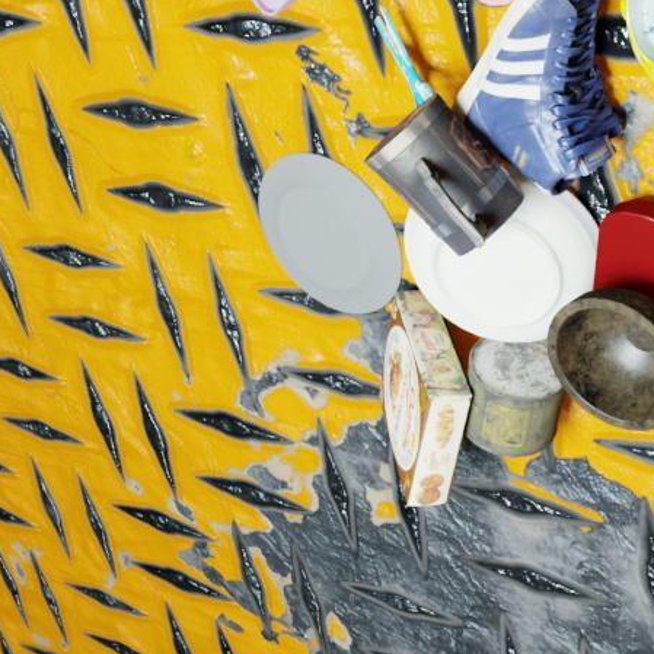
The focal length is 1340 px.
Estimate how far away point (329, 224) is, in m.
1.314
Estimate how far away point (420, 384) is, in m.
1.236
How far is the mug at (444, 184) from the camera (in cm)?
104.6
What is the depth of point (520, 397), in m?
1.169
